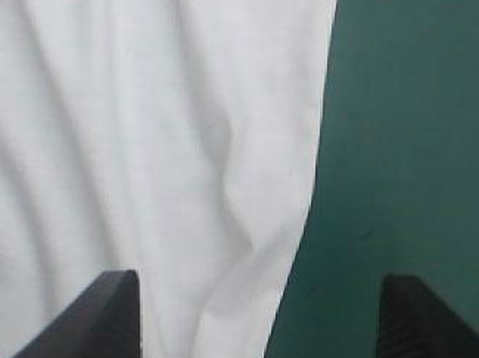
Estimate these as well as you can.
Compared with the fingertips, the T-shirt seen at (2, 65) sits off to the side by 11 cm left.
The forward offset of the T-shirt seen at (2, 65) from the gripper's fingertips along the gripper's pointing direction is 20 cm.
